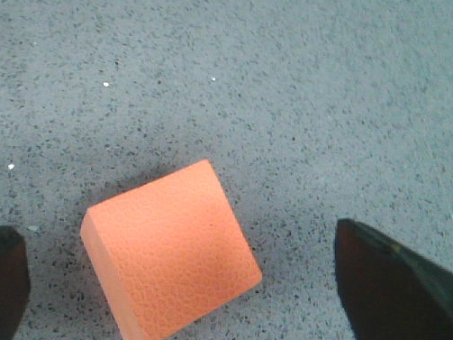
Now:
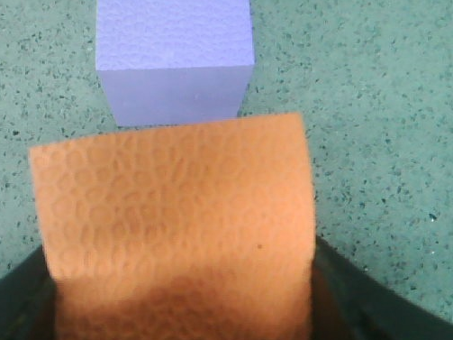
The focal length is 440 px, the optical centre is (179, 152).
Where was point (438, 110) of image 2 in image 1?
[64, 141]
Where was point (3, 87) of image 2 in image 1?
out of view
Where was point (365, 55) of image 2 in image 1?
[6, 88]
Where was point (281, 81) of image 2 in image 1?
out of view
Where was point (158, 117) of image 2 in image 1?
out of view
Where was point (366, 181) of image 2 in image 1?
out of view
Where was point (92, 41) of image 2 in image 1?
out of view
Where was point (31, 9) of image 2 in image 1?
out of view
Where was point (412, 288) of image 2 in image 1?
hidden
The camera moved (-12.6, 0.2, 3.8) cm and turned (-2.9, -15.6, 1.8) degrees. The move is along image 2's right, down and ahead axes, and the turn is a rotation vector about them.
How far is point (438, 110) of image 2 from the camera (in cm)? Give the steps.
Same point in image 1: (64, 141)
Lens distortion: small
With the camera's turn undone = (64, 141) rotated by (2.9, 15.6, -1.8) degrees = (186, 121)
Parallax in x = 186 − 438 = -252 px
Pixels from centre = 186 − 179 = 7 px
Depth = (focal length × move right − pixels from centre × move ahead) ÷ parallax = (440 × (-12.6) − 7 × 3.8) ÷ (-252) = (-5544 − 26.6) ÷ (-252) = -5570.6 ÷ (-252) = 22.1 cm
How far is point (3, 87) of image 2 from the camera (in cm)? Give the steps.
Same point in image 1: out of view, so can't triangulate
Estimated depth ≈ 22.9 cm
